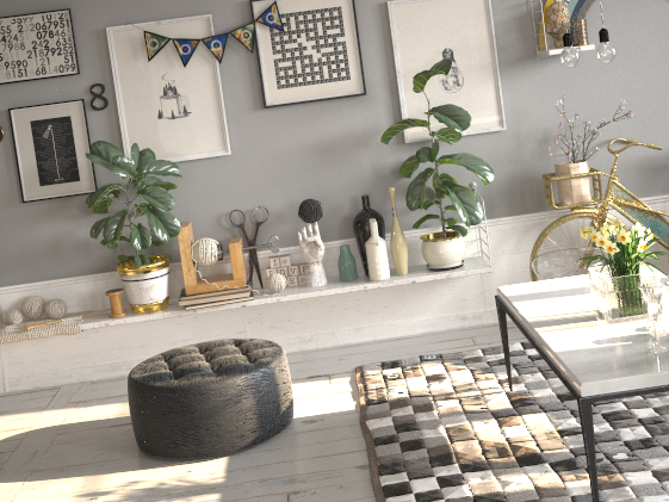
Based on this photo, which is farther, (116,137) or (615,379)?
(116,137)

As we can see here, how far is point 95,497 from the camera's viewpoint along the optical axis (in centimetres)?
440

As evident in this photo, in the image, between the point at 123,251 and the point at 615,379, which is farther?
the point at 123,251

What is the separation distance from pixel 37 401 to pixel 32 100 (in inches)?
64.2

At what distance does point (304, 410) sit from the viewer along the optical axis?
5.09 m

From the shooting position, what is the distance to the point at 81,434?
17.1 ft

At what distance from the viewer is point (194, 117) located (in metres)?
5.85

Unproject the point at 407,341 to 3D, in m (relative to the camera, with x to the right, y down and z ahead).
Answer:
(0.41, 0.50, 5.99)

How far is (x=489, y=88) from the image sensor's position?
5874mm

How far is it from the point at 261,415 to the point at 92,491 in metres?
0.75

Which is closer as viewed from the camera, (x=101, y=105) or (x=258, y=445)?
(x=258, y=445)

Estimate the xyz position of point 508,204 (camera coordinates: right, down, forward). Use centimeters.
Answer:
(99, -27, 601)

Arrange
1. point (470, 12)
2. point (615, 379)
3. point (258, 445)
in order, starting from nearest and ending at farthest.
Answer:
point (615, 379) < point (258, 445) < point (470, 12)

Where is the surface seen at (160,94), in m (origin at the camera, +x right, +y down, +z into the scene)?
(-0.97, -0.87, 5.82)

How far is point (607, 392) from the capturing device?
3.39 meters

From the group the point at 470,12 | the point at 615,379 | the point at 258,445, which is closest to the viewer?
the point at 615,379

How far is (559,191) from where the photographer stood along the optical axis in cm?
581

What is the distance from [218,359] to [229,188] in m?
1.38

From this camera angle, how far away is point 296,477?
4.31m

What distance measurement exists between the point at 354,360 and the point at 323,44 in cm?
174

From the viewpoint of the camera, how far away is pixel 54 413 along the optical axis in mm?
5592

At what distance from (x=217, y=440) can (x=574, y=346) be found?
1.64m

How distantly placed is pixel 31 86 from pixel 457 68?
2.37m
